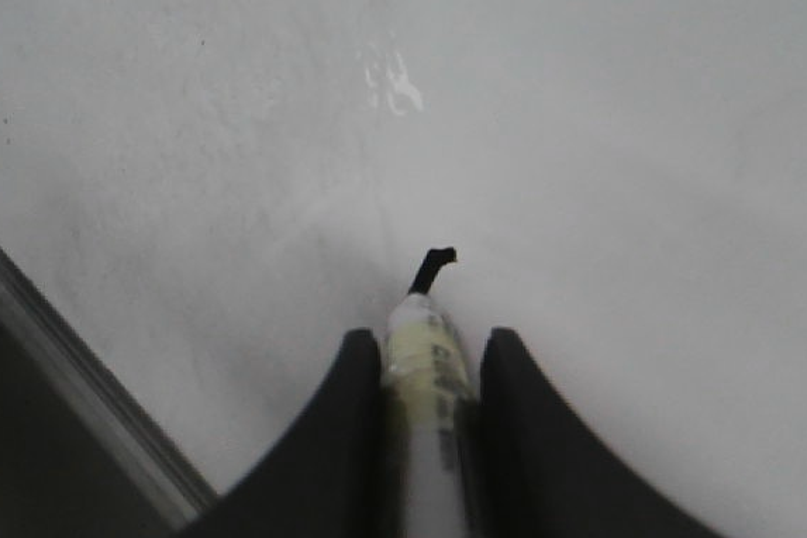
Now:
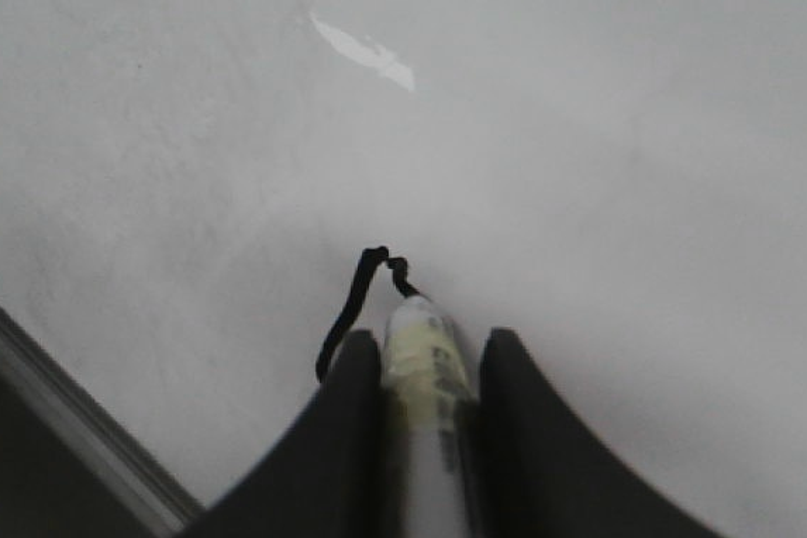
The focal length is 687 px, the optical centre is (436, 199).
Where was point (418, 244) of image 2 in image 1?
[488, 247]
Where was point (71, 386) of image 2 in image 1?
[96, 366]
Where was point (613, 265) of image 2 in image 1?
[700, 284]
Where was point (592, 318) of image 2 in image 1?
[672, 339]
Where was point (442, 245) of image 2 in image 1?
[514, 250]
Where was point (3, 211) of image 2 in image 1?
[41, 180]
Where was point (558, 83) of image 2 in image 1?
[656, 91]
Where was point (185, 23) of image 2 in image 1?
[257, 2]
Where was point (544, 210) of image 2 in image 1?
[629, 222]
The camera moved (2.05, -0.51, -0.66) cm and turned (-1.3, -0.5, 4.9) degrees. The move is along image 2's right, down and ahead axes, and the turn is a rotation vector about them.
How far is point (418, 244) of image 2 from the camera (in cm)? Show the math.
Same point in image 1: (488, 247)
Lens distortion: small
Without the rotation = (488, 247) rotated by (1.3, 0.5, -4.9) degrees = (497, 227)
Parallax in x = 497 - 418 = 79 px
Pixels from centre = 497 - 436 = 61 px
Depth = (focal length × move right - pixels from centre × move ahead) / parallax = (687 × 2.05 - 61 × (-0.66)) / 79 = (1408.35 - (-40.26)) / 79 = 1448.61 / 79 = 18.3 cm
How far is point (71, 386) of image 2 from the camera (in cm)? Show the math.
Same point in image 1: (96, 366)
Lens distortion: small
Without the rotation = (96, 366) rotated by (1.3, 0.5, -4.9) degrees = (120, 377)
Parallax in x = 120 - 71 = 49 px
Pixels from centre = 120 - 436 = -316 px
Depth = (focal length × move right - pixels from centre × move ahead) / parallax = (687 × 2.05 - (-316) × (-0.66)) / 49 = (1408.35 - 208.56) / 49 = 1199.79 / 49 = 24.5 cm
